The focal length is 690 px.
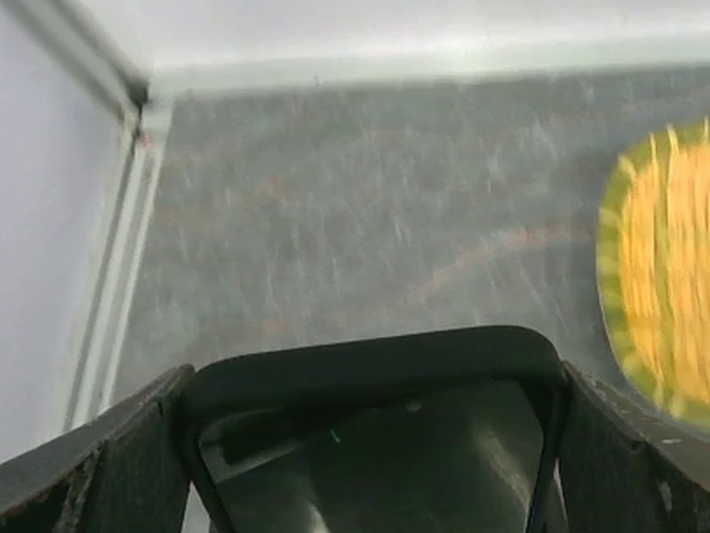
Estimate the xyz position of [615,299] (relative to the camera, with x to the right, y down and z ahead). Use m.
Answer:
(0.133, 0.017, 0.344)

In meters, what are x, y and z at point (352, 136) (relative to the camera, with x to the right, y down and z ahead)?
(-0.001, -0.086, 0.465)

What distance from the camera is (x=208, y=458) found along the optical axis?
13.1cm

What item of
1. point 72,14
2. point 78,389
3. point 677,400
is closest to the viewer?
point 677,400

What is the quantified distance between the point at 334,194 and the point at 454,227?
0.083m

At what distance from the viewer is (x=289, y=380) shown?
0.125 m

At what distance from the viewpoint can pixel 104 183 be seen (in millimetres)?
543

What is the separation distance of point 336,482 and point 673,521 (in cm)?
7.5

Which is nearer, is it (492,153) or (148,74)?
(492,153)

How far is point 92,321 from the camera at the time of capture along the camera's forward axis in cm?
48.0

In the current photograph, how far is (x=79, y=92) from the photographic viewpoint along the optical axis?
527 millimetres

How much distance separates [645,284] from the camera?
358 millimetres

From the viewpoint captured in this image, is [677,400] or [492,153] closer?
[677,400]

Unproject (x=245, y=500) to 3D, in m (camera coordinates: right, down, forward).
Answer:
(-0.023, 0.049, 0.142)

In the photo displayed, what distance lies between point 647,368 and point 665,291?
2.12 inches

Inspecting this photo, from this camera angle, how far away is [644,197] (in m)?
0.369

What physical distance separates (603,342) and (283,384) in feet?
0.943

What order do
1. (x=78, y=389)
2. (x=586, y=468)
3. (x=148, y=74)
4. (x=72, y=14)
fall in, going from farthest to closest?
(x=148, y=74)
(x=72, y=14)
(x=78, y=389)
(x=586, y=468)

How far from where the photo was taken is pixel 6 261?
0.454 metres

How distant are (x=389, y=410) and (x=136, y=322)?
35.9 centimetres

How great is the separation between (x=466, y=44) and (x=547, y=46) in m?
0.054

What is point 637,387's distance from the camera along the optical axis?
324 millimetres

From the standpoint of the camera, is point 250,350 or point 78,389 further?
point 78,389
